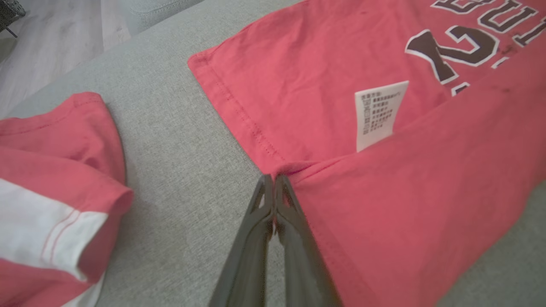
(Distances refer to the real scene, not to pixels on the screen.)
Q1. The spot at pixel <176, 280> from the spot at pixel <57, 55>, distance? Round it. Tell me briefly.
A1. They're about 168 cm apart.

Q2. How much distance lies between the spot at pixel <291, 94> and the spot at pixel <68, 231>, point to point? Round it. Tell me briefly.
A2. Looks like 15 cm.

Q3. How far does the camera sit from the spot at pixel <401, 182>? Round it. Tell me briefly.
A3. 12 cm.

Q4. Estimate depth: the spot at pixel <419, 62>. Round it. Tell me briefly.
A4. Approximately 15 cm.

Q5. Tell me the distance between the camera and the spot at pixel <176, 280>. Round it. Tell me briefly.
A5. I'd estimate 12 cm.

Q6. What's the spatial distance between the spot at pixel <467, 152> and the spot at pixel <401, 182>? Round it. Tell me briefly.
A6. That's roughly 4 cm.

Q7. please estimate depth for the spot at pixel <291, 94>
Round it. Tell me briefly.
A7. Looks like 16 cm.

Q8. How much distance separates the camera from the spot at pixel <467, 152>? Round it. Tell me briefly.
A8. Roughly 12 cm.

